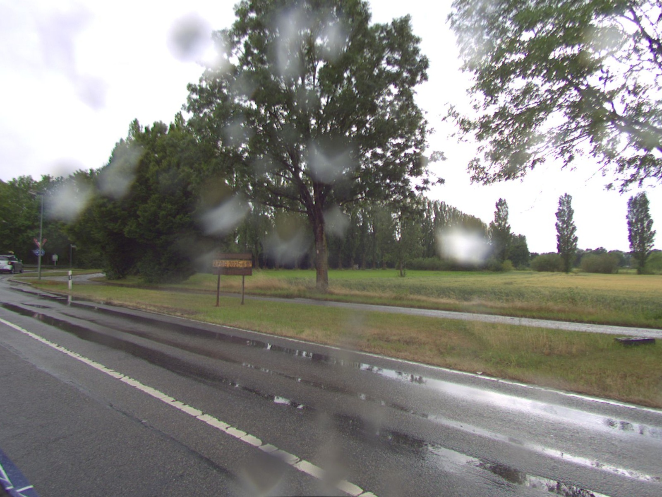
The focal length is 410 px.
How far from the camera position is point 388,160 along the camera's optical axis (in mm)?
19320

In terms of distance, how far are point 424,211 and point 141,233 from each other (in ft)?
55.0

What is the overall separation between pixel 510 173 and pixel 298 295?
1078 cm

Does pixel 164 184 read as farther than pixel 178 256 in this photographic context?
No

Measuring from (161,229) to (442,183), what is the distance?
15.9 m

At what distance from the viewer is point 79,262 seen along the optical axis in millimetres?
70880

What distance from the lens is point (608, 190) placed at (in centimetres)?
1734

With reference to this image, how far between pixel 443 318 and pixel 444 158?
9.67 m

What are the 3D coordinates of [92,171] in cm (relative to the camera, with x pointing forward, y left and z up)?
(3197, 1881, 591)

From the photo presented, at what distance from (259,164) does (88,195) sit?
15667 mm

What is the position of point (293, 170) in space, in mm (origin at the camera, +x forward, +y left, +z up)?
(21757, 1991, 4022)

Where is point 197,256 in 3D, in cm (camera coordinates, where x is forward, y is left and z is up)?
(2697, 878, -52)

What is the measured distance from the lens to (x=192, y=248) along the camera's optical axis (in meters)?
25.3

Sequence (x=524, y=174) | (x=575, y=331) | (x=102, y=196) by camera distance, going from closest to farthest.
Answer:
1. (x=575, y=331)
2. (x=524, y=174)
3. (x=102, y=196)

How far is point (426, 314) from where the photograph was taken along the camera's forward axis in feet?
43.9

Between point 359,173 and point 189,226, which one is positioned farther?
point 189,226

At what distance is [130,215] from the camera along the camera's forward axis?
26140 mm

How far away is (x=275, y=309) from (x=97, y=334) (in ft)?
59.6

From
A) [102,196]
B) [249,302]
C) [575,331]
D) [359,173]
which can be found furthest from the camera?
[102,196]

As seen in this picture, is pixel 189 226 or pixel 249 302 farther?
pixel 189 226

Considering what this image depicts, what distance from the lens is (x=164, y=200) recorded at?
25.3 metres

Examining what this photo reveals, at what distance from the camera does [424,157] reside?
61.4ft

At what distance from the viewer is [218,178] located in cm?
1921
